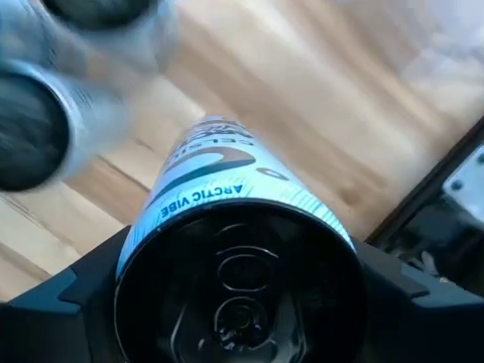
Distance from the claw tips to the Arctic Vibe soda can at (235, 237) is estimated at 41 millimeters.
